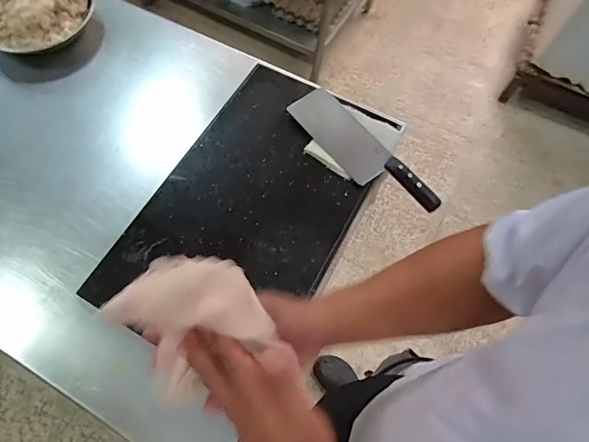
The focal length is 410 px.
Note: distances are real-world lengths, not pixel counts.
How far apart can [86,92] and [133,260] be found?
41.2cm

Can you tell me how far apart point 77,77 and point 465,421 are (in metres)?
0.90

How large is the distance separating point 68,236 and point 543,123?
7.091 feet

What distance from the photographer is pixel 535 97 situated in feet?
6.58

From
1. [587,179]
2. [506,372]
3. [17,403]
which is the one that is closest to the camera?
[506,372]

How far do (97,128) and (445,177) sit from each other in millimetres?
1498

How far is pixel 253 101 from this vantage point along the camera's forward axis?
77.4 centimetres

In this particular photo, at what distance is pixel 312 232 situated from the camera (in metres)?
0.67

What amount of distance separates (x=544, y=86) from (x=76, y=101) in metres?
1.99

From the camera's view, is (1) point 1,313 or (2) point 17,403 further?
(2) point 17,403

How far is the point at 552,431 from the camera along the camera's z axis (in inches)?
8.99

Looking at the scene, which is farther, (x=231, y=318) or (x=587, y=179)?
(x=587, y=179)

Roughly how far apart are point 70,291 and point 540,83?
6.887 ft

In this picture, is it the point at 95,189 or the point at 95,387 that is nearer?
the point at 95,387

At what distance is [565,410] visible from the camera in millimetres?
226

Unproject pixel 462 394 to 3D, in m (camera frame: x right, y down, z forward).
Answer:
(0.121, 0.126, 0.307)

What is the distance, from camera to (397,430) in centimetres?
37.2

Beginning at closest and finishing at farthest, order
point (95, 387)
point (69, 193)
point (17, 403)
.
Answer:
point (95, 387) → point (69, 193) → point (17, 403)

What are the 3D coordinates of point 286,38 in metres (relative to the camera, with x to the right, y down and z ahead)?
(-0.044, -0.857, 1.913)

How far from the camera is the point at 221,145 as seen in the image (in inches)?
28.85

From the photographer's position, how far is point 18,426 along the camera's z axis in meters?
1.26

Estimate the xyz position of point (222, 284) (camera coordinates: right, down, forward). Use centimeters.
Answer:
(-6.0, 5.2, 33.2)

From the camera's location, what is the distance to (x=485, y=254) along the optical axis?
1.363ft
